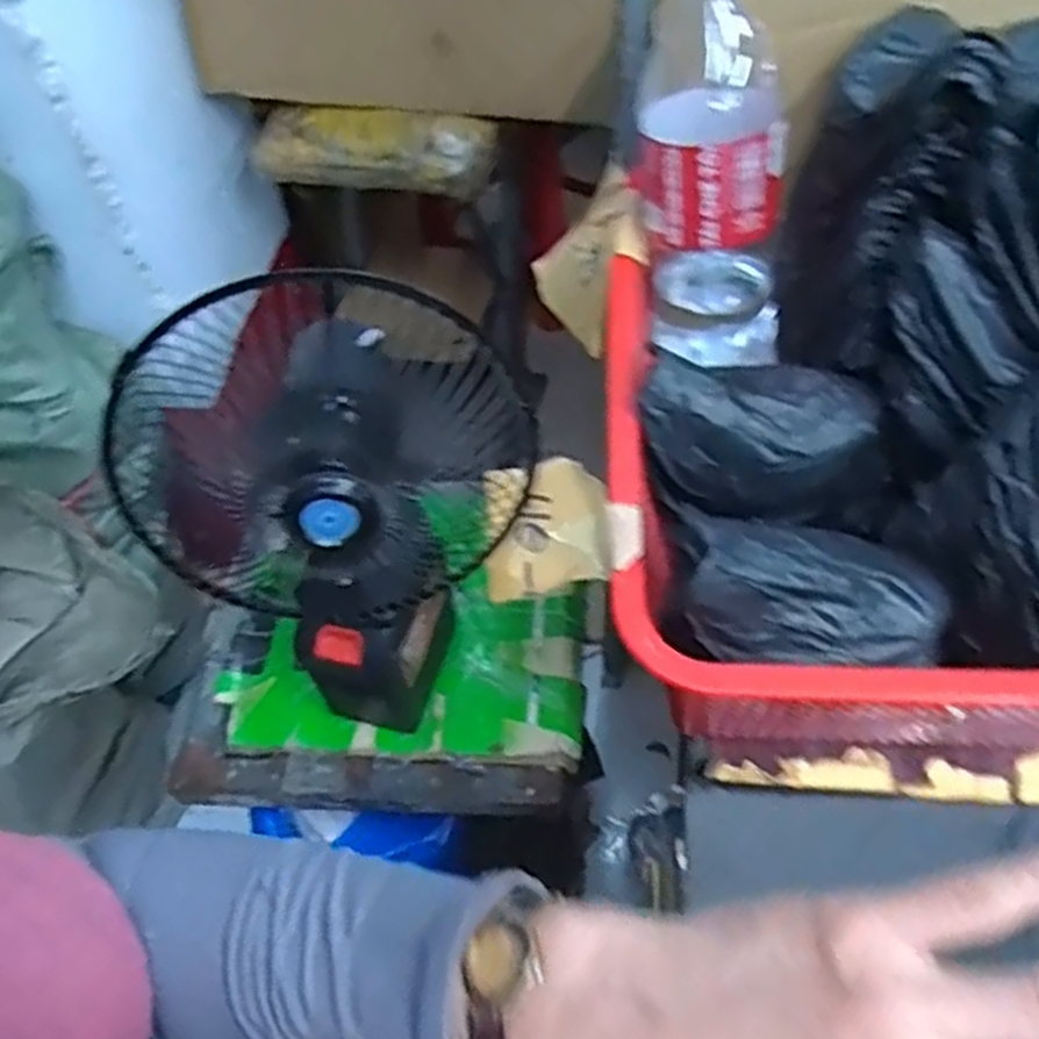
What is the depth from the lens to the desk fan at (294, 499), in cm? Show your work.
Opposite edges: (113, 375), (490, 556)
Physical size across the line of sight ~ 25.2 cm
Size in the image = sqrt((490 - 113)**2 + (556 - 375)**2) = 418 px
Focal length ~ 910 px
Distance = focal length * physical size / size in the image = 910 * 25.2 / 418 = 54.9 cm
